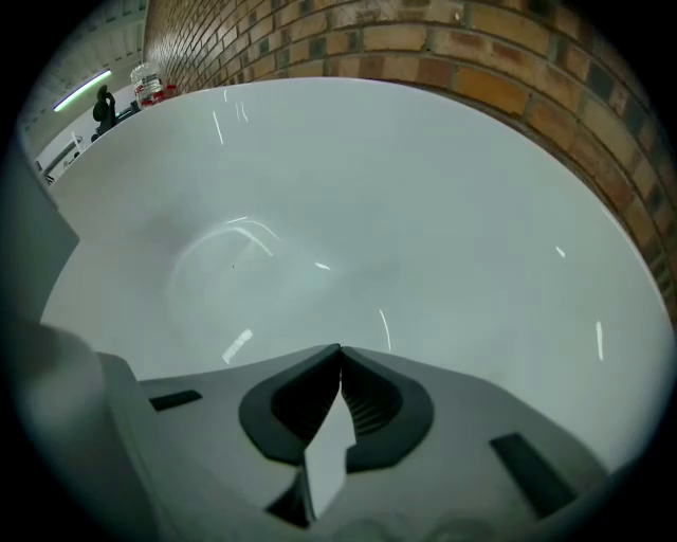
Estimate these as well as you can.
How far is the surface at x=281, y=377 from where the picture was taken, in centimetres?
6.4 centimetres
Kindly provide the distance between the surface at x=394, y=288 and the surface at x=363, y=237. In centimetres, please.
13.1 centimetres
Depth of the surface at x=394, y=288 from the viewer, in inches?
13.5 inches
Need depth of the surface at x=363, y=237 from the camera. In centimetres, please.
33.5 centimetres
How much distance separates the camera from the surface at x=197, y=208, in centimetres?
38.0 centimetres
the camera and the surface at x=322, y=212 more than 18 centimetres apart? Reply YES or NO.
YES
